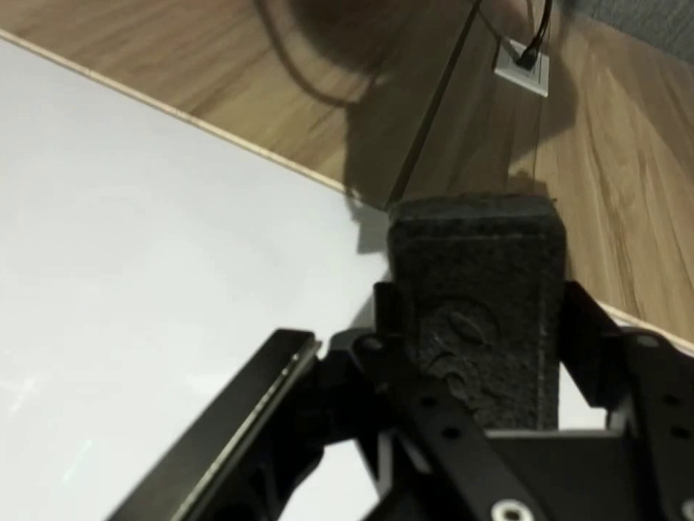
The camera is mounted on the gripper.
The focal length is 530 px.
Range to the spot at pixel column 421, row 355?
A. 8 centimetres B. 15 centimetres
B
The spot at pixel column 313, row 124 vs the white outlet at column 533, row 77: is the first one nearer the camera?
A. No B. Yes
B
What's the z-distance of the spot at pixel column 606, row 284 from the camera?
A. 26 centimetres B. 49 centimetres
B
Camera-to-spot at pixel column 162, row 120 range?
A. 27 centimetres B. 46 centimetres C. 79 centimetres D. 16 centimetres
B
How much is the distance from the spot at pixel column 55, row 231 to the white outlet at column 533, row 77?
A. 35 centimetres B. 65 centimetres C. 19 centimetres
B
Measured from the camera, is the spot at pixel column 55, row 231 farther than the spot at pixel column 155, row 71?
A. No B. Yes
A
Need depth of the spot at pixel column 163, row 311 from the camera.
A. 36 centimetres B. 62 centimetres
A
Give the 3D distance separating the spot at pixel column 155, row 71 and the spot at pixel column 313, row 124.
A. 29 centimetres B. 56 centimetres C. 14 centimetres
C
